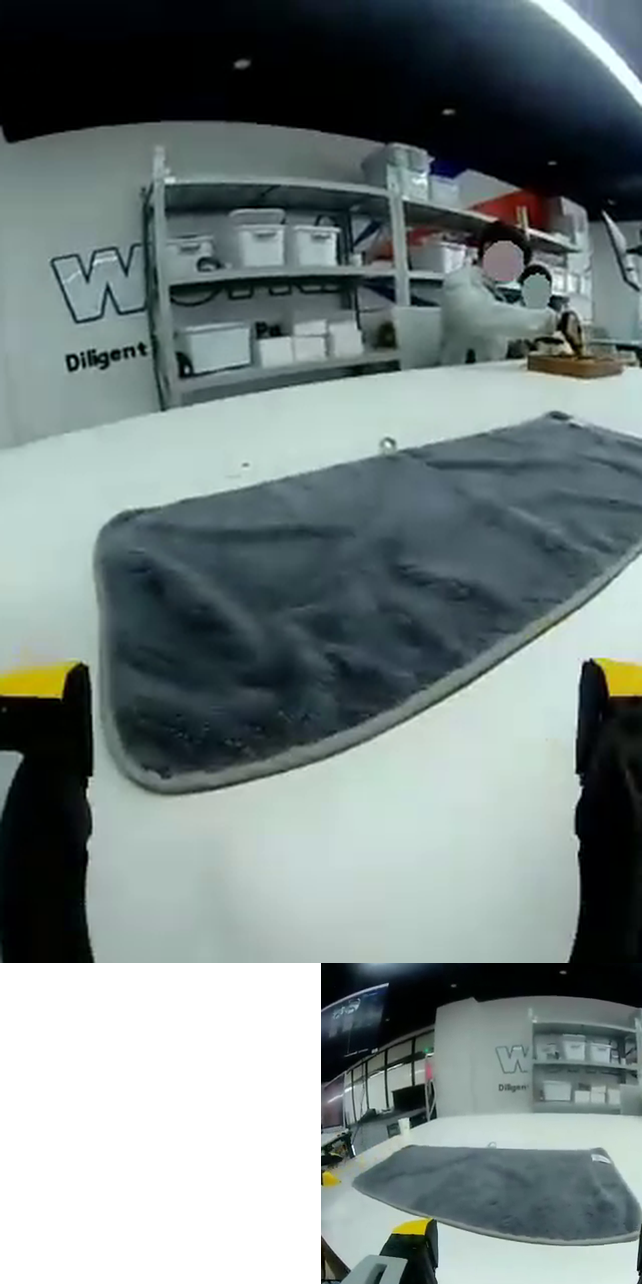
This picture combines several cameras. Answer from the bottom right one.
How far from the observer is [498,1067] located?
280.9cm

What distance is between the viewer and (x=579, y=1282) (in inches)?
4.31

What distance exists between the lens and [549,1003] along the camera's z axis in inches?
92.64

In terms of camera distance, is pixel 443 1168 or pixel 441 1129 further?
pixel 441 1129

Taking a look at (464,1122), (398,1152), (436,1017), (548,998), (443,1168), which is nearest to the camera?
(443,1168)

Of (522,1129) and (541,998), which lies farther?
(541,998)

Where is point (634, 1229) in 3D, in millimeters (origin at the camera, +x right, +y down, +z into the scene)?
(197, 145, 139)

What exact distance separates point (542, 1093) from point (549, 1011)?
58.50 inches

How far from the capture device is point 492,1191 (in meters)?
0.323

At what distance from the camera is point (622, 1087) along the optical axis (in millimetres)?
1205

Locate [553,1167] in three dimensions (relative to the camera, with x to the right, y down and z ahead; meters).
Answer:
(0.163, 0.102, 0.375)

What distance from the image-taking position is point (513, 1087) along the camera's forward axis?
9.196ft

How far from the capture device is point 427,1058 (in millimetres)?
2824

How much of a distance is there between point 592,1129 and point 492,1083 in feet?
7.675

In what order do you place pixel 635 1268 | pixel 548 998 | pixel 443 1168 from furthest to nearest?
pixel 548 998, pixel 443 1168, pixel 635 1268

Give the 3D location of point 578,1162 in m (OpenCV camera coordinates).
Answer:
(0.231, 0.093, 0.373)

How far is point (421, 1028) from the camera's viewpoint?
3.437 meters

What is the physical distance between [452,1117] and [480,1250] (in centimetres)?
116.2

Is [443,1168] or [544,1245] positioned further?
[443,1168]

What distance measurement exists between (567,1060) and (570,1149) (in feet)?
5.887

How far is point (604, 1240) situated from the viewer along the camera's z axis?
151mm

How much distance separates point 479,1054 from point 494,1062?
0.304 metres

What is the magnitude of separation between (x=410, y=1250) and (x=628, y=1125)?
100.4 cm
